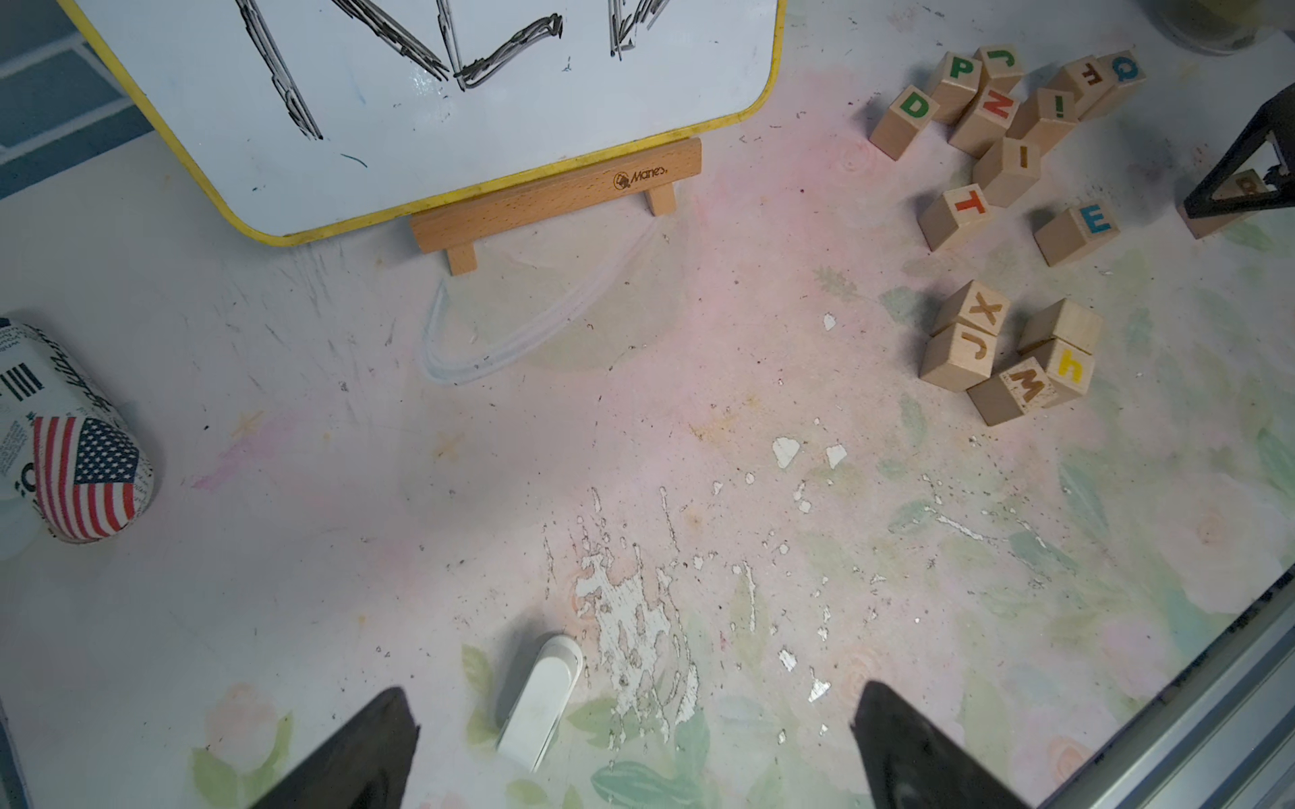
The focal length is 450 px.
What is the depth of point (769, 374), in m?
0.321
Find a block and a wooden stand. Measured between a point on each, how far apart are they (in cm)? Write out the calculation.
Block: pixel (1009, 170), depth ≈ 32.9 cm
Wooden stand: pixel (452, 226), depth ≈ 27.9 cm
Offset across the image ≈ 38.9 cm
Depth offset = 32.9 - 27.9 = 5.0 cm
Total distance = √(offset across the image² + depth offset²) = √(38.9² + 5.0²) = 39.2 cm
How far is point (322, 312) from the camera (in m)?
0.320
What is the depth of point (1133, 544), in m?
0.306
